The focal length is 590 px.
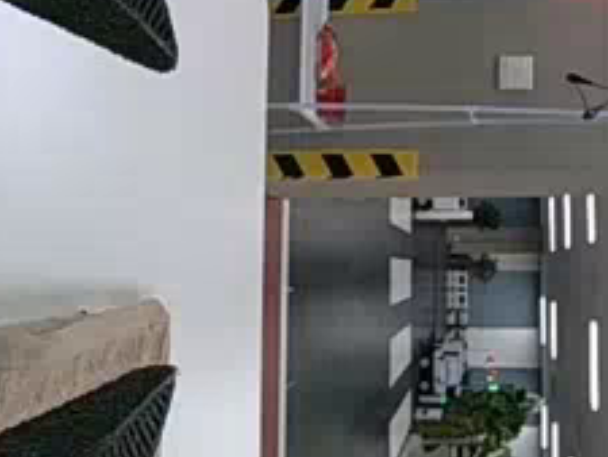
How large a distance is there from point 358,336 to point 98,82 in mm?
4872

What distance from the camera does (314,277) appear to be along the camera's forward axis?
3.889m

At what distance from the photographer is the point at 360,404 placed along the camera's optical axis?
5.145m

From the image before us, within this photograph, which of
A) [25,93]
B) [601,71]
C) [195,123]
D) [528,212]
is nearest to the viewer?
[25,93]

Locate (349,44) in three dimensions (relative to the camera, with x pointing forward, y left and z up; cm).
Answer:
(223.3, -18.1, 70.5)

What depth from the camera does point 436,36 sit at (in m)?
2.135

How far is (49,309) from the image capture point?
34.7 centimetres

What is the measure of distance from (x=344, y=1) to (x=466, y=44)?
0.509 m

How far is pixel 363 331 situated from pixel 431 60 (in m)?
3.586

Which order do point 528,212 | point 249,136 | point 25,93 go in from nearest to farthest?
point 25,93 < point 249,136 < point 528,212

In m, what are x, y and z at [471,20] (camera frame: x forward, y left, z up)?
(2.101, -0.626, 0.781)

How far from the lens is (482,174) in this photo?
7.003 feet

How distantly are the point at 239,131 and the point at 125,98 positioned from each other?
0.558 ft

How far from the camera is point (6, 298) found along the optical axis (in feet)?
1.052

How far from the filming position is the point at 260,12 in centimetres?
62.1

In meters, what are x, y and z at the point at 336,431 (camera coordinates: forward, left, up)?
(4.346, -0.254, -1.489)

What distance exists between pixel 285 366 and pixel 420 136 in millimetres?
1729

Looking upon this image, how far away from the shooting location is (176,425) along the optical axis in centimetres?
46.9

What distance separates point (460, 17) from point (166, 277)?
6.484ft

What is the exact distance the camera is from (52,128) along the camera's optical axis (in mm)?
349

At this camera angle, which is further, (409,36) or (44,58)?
(409,36)

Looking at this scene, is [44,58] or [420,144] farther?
[420,144]

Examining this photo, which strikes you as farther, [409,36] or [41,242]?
[409,36]
